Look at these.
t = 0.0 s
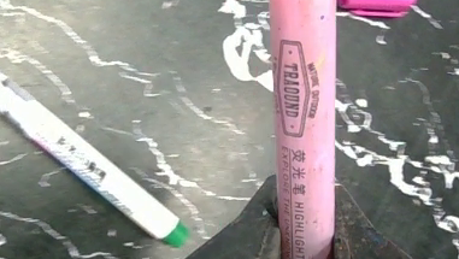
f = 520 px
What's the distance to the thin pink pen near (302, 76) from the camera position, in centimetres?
8.7 cm.
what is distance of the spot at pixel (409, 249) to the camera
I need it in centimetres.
25.7 cm.
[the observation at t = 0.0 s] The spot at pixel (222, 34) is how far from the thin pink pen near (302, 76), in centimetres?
14.1 cm.
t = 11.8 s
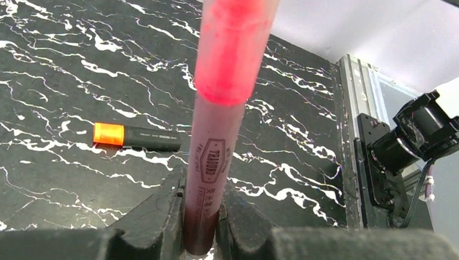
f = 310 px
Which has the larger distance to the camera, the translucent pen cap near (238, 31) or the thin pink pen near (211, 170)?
The thin pink pen.
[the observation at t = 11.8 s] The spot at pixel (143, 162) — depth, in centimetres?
37.1 cm.
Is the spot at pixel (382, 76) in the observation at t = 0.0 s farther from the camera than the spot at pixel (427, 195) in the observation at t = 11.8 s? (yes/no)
No.
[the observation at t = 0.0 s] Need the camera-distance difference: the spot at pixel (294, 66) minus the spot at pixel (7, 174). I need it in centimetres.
-10.3 cm.
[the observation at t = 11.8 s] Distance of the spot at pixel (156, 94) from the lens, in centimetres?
44.4 cm.
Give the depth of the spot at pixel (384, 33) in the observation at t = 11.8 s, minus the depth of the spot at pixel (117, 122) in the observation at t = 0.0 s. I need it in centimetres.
49.2 cm.
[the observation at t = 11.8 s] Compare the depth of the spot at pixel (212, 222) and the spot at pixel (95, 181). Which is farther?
The spot at pixel (95, 181).
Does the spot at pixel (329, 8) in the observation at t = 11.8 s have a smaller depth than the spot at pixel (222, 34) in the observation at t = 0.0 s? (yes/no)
No.
